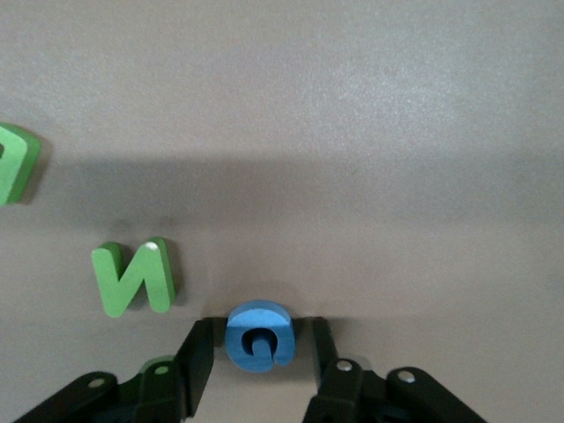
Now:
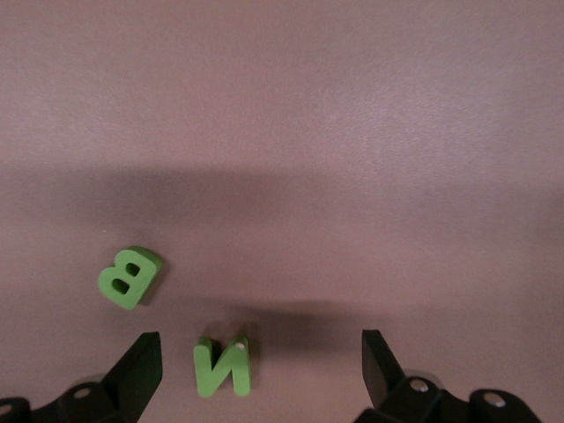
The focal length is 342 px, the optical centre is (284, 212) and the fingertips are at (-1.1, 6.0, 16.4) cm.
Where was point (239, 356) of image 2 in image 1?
[151, 259]
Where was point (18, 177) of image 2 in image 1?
out of view
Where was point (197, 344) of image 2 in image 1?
[97, 247]
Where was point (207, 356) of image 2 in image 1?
[110, 262]
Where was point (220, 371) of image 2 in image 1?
[130, 281]
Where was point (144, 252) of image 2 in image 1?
[9, 127]
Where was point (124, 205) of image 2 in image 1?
out of view
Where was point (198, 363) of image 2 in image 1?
[99, 272]
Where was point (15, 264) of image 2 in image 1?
out of view
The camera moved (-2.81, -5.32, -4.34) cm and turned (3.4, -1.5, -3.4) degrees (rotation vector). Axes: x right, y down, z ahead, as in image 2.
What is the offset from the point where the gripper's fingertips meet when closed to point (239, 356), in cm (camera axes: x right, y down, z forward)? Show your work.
Same point in image 1: (151, 259)
Lens distortion: small
With the camera's turn undone = (151, 259) rotated by (-3.4, 1.5, 3.4) degrees = (157, 272)
Disparity in y = 272 − 356 = -84 px
Pixels from centre = 272 − 212 = 60 px
Depth = (focal length × move down − pixels from centre × move ahead) ÷ disparity = (342 × (-5.32) − 60 × (-4.34)) ÷ (-84) = (-1819.44 − (-260.4)) ÷ (-84) = -1559.04 ÷ (-84) = 18.6 cm
Right of the camera = (x − centre x) × depth ÷ focal length = (239 − 284) × 18.6 ÷ 342 = -2.4 cm
Down from the camera = (y − centre y) × depth ÷ focal length = (356 − 212) × 18.6 ÷ 342 = 7.8 cm
From the fingertips = (right, down, depth) − fingertips = (-2.4, 7.8, 18.6) − (-1.1, 6.0, 16.4) = (-1.3, 1.8, 2.2) cm
Between the fingers? no
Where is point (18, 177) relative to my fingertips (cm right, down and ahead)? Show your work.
Same point in image 1: out of view, so can't triangulate
Estimated depth ≈ 18.1 cm
Right of the camera ≈ -14.3 cm
Down from the camera ≈ -1.9 cm
From the fingertips = (right, down, depth) − fingertips = (-14.3, -1.9, 18.1) − (-1.1, 6.0, 16.4) = (-13.2, -7.9, 1.7) cm
Between the fingers? no
